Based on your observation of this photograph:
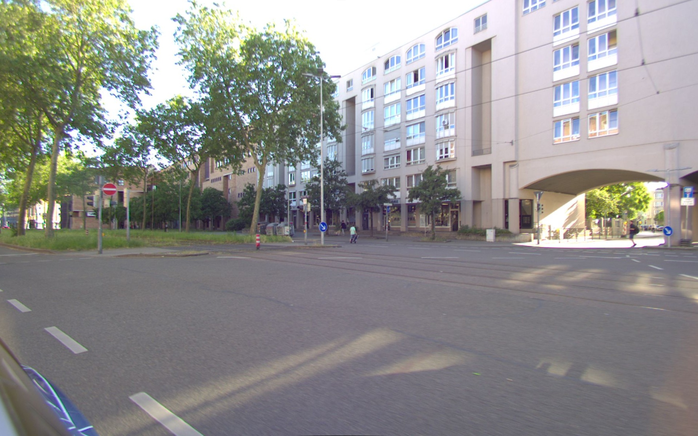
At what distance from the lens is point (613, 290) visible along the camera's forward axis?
24.5ft

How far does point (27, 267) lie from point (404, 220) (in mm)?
32024

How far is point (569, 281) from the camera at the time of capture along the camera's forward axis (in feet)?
28.2

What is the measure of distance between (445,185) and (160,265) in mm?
23421

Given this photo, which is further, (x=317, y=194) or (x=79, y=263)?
(x=317, y=194)

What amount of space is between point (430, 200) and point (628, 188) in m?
42.9

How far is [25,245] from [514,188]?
113ft

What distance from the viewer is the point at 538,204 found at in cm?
2762

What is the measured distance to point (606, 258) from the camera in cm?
1581

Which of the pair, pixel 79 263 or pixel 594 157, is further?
pixel 594 157

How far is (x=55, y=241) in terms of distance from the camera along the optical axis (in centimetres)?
2041

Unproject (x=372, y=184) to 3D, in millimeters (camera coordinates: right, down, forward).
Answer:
(2807, -3126, 35609)

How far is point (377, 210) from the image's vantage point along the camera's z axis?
122 feet

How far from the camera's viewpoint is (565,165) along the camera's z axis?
27.3m

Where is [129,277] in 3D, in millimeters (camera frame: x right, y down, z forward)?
(-5626, 1551, 9514)

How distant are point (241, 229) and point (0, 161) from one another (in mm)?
33478

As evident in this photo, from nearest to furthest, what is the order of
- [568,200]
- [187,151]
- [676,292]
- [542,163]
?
[676,292], [542,163], [568,200], [187,151]

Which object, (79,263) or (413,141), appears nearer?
(79,263)

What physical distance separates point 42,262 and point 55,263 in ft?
2.15

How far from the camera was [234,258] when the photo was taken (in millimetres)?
14160

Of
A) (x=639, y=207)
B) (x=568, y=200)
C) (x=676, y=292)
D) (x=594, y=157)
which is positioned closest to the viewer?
(x=676, y=292)

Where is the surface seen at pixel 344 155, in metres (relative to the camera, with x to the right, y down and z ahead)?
(0.17, -7.80, 47.63)

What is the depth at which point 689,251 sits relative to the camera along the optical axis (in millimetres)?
20504
